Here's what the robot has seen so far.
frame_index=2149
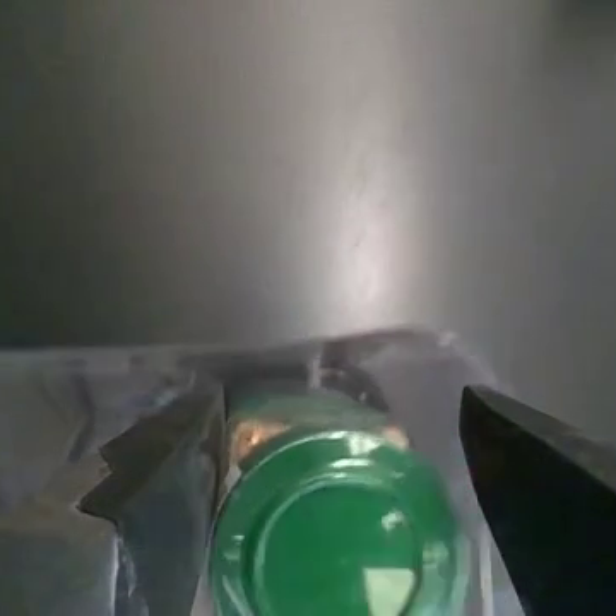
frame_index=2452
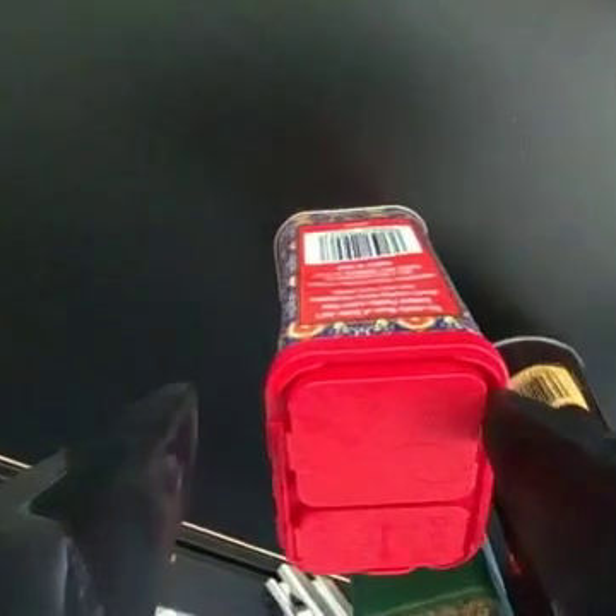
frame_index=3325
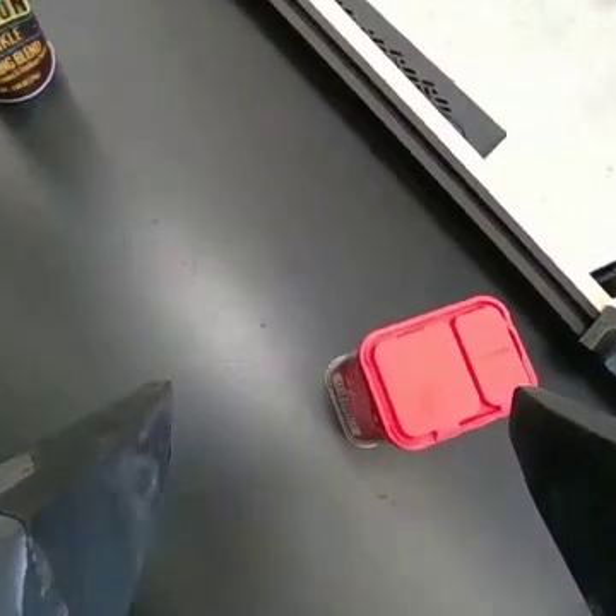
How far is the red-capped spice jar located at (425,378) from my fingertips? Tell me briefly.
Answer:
Estimated at 109 millimeters.
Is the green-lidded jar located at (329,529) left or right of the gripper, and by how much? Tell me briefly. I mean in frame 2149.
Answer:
5 millimeters to the left, approximately.
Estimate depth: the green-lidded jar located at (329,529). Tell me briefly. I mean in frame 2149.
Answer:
93 millimeters, roughly.
